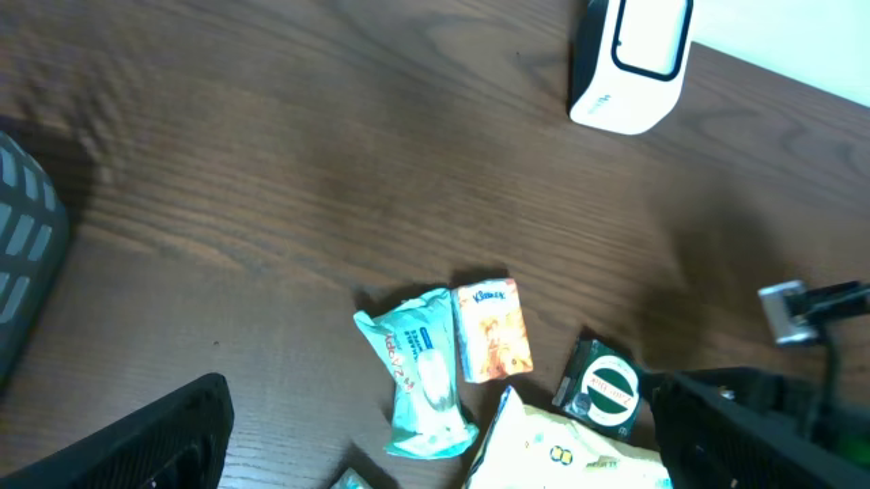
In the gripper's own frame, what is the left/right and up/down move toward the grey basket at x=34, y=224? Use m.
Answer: 0.221 to the left, 0.023 down
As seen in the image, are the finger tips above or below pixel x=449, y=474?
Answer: above
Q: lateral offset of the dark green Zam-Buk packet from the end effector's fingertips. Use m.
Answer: 0.128 to the right
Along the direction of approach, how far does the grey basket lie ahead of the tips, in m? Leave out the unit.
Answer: 0.149
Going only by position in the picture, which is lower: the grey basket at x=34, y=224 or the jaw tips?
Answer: the jaw tips
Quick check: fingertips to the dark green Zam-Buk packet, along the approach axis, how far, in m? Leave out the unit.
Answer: 0.196
